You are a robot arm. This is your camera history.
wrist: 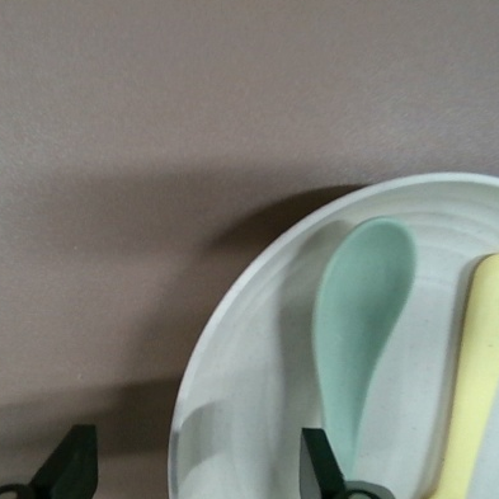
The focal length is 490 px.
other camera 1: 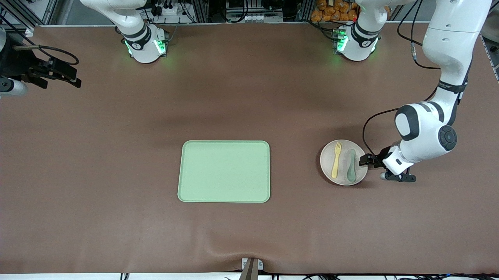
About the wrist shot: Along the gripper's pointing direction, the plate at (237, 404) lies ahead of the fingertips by 1in.
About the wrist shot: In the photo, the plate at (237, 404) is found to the right of the gripper.
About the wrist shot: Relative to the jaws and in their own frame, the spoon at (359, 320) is 2in to the right, 2in up and 1in forward.
